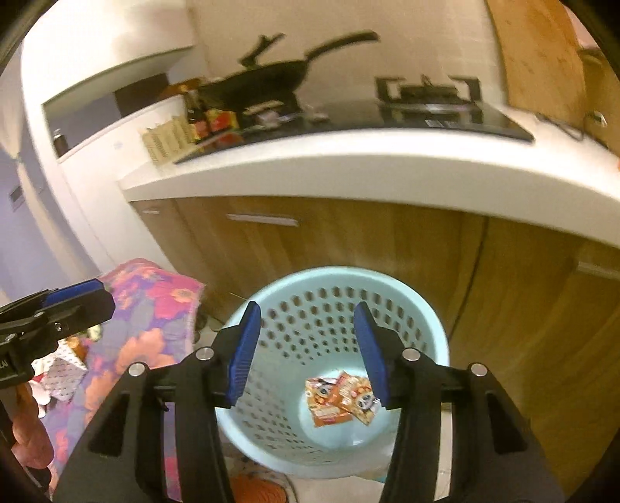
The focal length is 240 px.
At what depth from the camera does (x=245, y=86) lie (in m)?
0.438

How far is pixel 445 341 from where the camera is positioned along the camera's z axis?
20.9cm

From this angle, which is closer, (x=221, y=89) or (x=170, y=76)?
(x=221, y=89)

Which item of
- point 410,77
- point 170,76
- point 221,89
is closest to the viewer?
point 221,89

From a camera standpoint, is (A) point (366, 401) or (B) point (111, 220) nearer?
(A) point (366, 401)

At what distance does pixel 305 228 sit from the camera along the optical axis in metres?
0.334

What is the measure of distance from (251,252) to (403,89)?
45.6 cm

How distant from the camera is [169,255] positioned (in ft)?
2.727

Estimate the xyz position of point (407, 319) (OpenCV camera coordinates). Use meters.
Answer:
(0.126, 0.088, 0.280)

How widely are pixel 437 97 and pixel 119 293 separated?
2.148 ft

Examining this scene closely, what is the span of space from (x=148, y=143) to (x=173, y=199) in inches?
16.61

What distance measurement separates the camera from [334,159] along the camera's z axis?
218 millimetres

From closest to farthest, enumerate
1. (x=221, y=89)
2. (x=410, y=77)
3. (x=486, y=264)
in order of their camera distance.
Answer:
(x=486, y=264)
(x=221, y=89)
(x=410, y=77)

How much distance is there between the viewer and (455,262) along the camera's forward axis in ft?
0.785

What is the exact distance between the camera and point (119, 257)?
2.261 feet

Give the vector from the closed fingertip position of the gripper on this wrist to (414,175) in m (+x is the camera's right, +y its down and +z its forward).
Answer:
(0.090, -0.103, 0.058)

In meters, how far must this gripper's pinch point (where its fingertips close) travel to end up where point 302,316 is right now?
0.252

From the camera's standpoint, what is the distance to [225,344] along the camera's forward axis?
0.278ft

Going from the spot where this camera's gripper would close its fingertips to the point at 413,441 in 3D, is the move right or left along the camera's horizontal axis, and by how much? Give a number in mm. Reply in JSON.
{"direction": "right", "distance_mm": 25}

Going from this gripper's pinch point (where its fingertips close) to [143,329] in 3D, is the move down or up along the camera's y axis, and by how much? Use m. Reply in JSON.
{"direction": "down", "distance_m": 0.063}

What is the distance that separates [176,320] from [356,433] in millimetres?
362

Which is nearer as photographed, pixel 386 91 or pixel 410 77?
pixel 386 91

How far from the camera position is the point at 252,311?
0.359ft

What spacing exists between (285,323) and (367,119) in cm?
33.2

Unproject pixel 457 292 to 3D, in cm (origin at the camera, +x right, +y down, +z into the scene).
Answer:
(19.3, 5.4, 26.3)

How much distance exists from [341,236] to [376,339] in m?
0.227

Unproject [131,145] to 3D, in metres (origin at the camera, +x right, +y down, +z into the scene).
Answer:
(-0.671, -0.400, 0.646)
